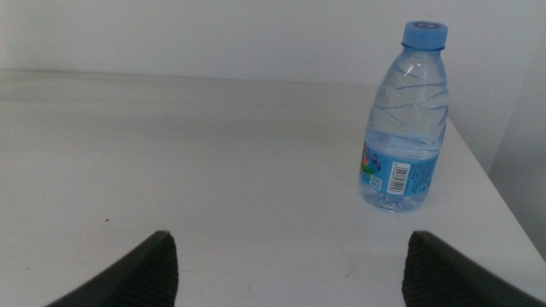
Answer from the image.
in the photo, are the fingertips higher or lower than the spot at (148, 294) higher
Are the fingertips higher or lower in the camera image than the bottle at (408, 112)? lower
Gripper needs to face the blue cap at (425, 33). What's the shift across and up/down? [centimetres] 10.5 to the right, 5.4 up
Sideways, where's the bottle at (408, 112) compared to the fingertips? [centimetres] 10.2 to the right
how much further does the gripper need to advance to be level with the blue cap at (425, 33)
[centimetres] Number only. 20.0
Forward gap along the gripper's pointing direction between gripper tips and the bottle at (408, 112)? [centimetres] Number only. 20.6
